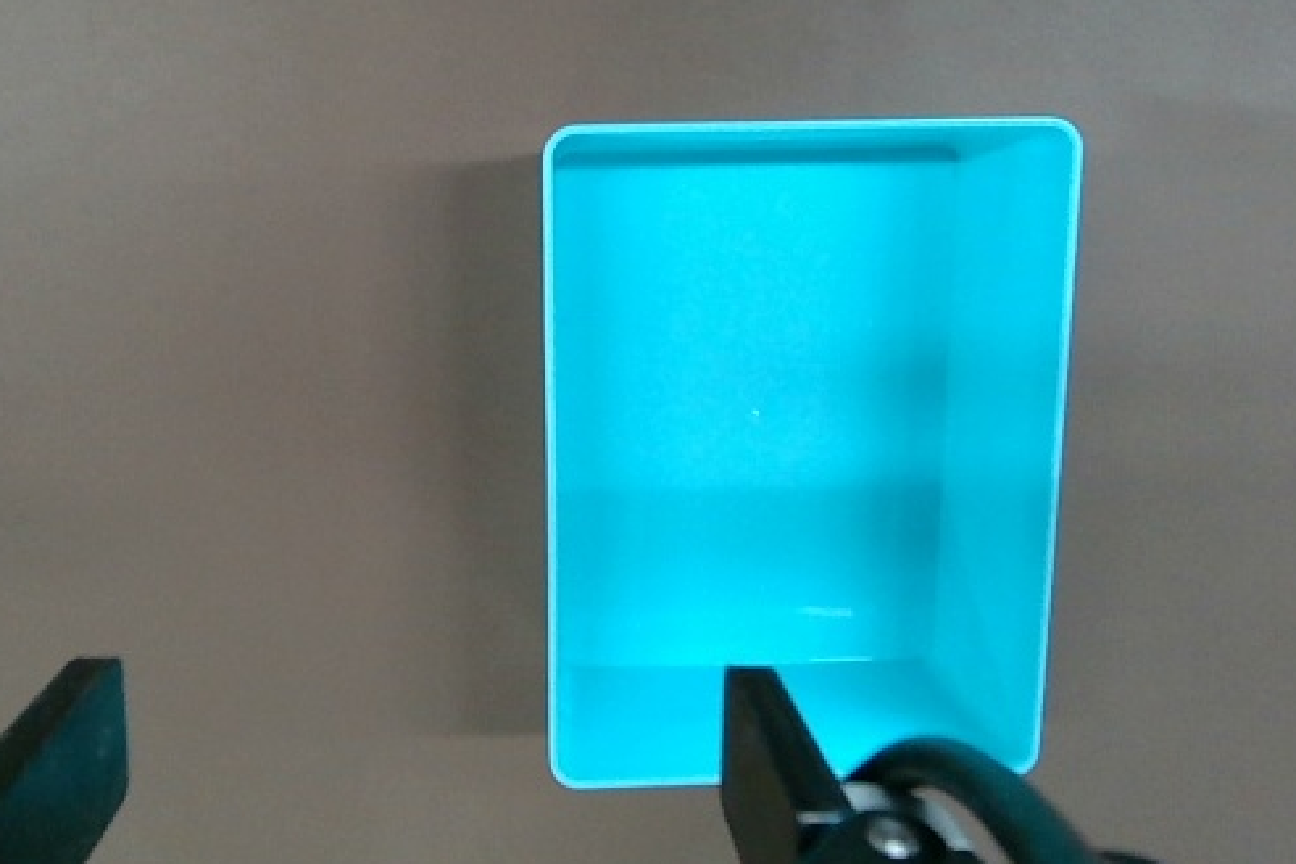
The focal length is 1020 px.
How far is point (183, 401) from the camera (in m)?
0.569
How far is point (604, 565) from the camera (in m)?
0.584
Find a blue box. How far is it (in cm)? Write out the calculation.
Location: (812, 317)
Edges: (549, 455), (1060, 450)
Size in the image = √((1060 − 549)² + (455 − 450)²) = 511 px
Physical size ≈ 25.4 cm
Distance from the camera = focal length × physical size / size in the image = 1020 × 25.4 / 511 = 50.7 cm
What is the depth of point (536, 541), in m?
0.582
